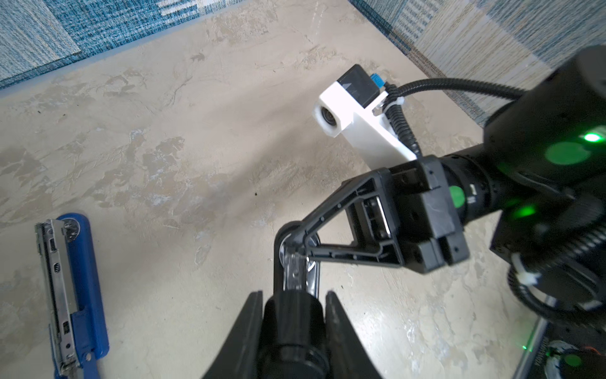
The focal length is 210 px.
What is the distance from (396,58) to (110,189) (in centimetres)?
55.5

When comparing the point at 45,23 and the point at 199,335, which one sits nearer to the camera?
the point at 199,335

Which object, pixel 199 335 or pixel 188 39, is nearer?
pixel 199 335

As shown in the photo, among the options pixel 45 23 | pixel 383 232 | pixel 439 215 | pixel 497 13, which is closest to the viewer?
pixel 439 215

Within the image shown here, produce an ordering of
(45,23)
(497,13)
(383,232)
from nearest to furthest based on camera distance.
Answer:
(383,232) → (45,23) → (497,13)

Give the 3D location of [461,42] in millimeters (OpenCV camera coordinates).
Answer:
(345, -264, 425)

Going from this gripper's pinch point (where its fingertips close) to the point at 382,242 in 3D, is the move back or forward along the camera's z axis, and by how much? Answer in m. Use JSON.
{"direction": "forward", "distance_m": 0.054}

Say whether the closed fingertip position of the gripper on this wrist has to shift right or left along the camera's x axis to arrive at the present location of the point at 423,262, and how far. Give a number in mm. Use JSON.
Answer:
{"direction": "right", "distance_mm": 82}

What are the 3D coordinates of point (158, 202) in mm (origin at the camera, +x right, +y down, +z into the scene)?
(-172, 24, 277)

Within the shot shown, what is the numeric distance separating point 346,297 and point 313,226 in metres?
0.172

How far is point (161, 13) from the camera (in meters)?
0.380

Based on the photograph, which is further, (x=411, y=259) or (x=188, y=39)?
(x=188, y=39)

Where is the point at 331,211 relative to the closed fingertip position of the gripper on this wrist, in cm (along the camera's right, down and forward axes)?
(3.1, -3.1, 6.4)

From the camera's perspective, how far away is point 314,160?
1.101 feet

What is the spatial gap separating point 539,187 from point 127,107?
45.7 centimetres

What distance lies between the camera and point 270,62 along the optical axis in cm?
38.9

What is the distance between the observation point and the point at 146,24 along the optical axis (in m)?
0.377

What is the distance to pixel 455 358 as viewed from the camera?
0.273m

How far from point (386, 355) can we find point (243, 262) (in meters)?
0.207

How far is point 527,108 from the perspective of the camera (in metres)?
0.129

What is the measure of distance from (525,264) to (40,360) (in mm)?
442

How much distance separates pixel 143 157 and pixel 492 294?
0.533 meters

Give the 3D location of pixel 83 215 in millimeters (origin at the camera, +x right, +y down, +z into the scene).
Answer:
(-252, 37, 258)

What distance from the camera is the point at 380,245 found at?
14.9 centimetres

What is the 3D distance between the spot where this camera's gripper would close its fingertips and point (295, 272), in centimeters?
4.7

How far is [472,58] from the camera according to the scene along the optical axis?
1.393 feet

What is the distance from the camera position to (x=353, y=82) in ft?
0.546
